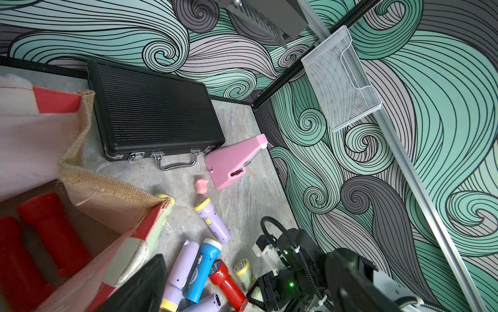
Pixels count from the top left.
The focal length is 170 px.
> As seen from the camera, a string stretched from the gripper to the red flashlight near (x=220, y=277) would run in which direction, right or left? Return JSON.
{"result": "left"}
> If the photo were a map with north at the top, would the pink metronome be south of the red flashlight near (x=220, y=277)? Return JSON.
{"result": "no"}
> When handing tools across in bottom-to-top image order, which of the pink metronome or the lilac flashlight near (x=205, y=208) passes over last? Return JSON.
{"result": "the pink metronome"}
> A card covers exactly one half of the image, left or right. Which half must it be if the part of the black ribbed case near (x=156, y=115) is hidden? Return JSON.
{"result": "left"}
